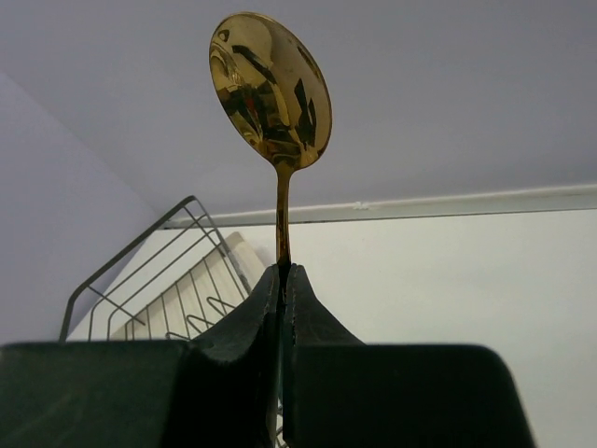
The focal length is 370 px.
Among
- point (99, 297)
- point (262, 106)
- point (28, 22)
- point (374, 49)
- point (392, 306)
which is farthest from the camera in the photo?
point (99, 297)

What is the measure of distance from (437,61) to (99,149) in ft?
2.540

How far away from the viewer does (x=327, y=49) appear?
0.404m

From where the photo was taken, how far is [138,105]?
2.098ft

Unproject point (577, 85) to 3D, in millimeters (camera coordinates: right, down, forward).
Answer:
(247, -126, 324)

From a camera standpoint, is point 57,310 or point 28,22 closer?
point 28,22

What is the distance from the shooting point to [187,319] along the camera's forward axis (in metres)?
0.543

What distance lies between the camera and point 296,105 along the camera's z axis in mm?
112

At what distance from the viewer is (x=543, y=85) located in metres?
0.337

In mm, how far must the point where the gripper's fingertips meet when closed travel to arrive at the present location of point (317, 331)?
68

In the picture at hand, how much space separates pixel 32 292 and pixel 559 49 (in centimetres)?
97.0

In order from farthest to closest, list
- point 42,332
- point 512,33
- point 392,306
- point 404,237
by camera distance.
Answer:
point 42,332
point 404,237
point 392,306
point 512,33

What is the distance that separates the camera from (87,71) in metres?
0.631

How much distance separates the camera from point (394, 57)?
378 mm

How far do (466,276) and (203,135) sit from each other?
1.534 ft

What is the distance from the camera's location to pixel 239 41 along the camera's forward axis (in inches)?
4.05

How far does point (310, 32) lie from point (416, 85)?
128 millimetres

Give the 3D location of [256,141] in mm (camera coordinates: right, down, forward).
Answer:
(-14, -28, 121)

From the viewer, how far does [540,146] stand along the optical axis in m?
0.382

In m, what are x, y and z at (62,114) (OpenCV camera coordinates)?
(-0.515, -0.244, 0.790)

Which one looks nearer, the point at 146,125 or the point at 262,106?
the point at 262,106

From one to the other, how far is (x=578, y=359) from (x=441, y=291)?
13.0 cm

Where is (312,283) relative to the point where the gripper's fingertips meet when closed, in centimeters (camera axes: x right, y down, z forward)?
(2.2, 5.8, 35.3)

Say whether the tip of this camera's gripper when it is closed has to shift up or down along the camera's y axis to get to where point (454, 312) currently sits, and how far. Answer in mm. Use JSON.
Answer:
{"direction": "down", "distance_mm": 66}

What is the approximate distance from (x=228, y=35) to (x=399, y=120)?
0.370m

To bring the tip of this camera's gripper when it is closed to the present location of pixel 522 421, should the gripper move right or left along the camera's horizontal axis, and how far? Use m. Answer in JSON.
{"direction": "right", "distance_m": 0.024}

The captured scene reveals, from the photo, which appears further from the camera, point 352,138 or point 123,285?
point 123,285
